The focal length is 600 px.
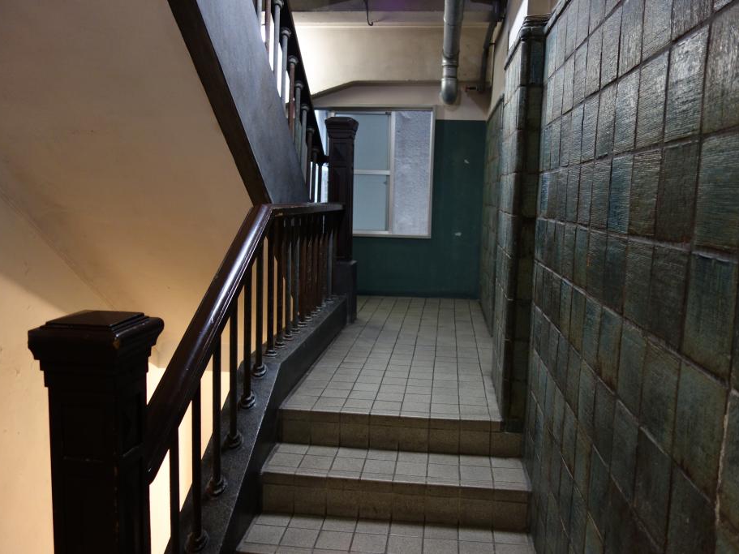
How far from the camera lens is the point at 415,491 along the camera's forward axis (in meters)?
2.50

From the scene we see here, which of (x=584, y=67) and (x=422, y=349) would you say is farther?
(x=422, y=349)

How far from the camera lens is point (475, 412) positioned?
285 cm

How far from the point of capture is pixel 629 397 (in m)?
1.28

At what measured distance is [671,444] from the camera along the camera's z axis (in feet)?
3.49

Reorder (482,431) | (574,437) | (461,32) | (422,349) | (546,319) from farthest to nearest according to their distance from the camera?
(461,32) → (422,349) → (482,431) → (546,319) → (574,437)

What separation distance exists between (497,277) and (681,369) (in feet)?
7.70

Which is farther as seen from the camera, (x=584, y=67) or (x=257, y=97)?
(x=257, y=97)

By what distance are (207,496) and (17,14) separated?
6.65ft

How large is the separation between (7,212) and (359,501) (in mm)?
2660

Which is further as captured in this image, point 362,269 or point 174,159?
point 362,269

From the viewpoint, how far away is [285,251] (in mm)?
3052

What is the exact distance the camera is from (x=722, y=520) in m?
0.88

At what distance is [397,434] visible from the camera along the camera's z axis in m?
2.79

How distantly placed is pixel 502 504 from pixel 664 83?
185 cm

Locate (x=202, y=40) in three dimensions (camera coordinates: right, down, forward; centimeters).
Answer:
(-69, -98, 249)

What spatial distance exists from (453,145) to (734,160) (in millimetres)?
5332

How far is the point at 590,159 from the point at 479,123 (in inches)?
179

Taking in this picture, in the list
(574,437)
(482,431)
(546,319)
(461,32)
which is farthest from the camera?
(461,32)

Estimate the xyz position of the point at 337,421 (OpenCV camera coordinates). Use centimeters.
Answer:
(-15, 67, 279)

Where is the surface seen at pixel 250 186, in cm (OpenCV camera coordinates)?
(-64, -49, 323)

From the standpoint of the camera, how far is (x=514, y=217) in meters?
2.54

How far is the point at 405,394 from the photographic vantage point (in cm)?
308
